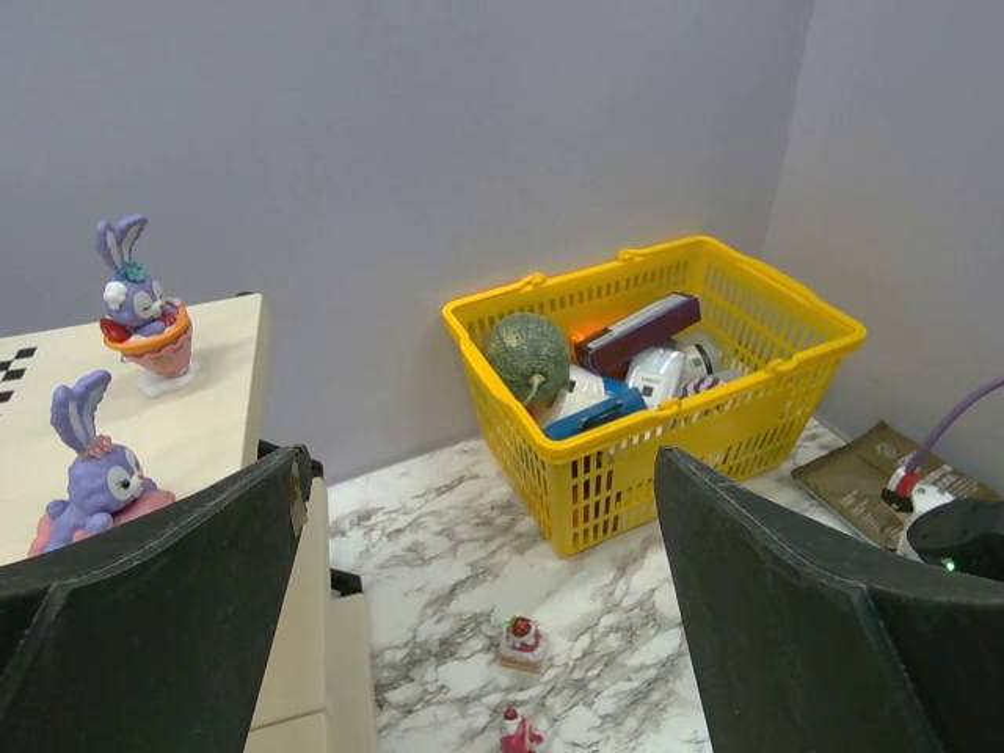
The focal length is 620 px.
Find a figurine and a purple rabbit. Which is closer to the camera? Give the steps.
Figurine: pixel (521, 650), depth ≈ 65.9 cm
Purple rabbit: pixel (137, 305), depth ≈ 36.1 cm
Depths: 36.1 < 65.9
Answer: purple rabbit
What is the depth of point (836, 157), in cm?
86.2
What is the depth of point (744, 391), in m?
0.689
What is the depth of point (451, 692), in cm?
66.2
